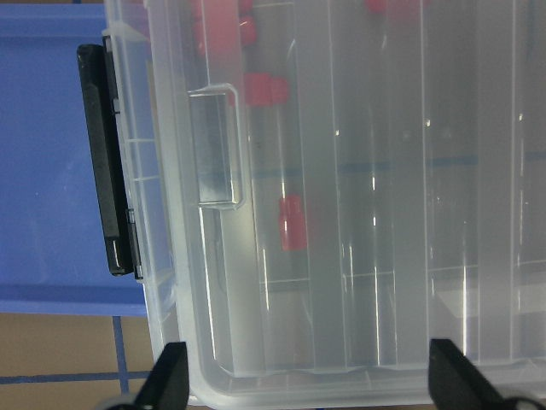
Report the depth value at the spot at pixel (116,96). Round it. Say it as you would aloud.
Twenty-eight centimetres
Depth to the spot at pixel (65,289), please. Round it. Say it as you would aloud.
Forty-six centimetres
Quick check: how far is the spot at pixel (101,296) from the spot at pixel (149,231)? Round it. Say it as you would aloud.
Twenty-two centimetres
